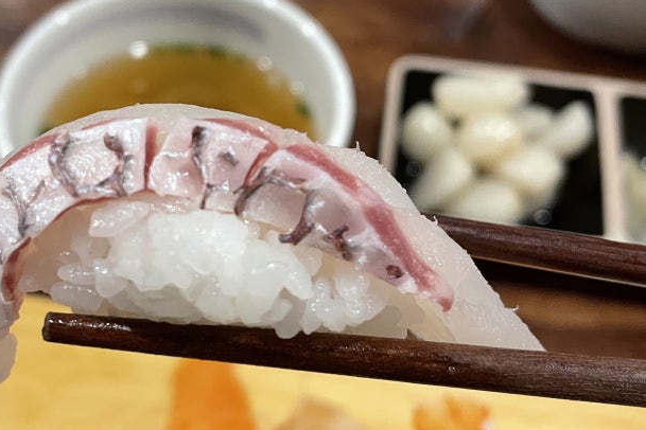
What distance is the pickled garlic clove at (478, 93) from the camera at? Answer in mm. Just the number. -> 354
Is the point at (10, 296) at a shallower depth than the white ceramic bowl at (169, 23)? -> yes
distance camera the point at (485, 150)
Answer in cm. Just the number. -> 34.7
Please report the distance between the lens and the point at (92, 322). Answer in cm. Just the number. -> 23.0
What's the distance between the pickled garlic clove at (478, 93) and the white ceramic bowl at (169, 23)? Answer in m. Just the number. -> 0.097
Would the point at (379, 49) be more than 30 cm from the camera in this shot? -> yes
